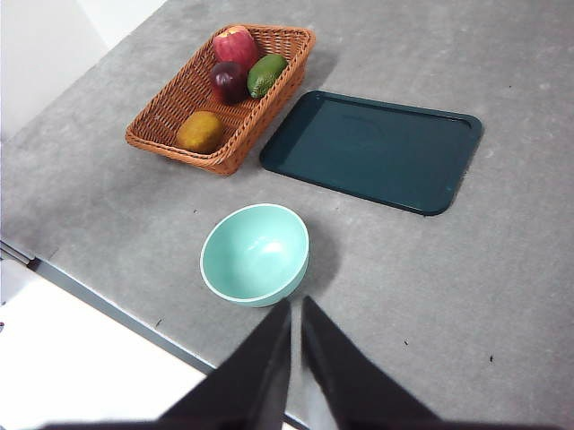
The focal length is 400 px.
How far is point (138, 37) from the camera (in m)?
0.896
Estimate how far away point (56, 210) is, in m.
0.623
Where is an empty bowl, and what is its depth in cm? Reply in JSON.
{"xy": [256, 254], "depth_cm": 48.3}
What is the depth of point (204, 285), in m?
0.482
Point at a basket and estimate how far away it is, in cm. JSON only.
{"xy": [170, 101], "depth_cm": 63.6}
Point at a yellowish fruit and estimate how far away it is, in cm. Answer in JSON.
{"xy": [200, 131], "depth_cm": 57.4}
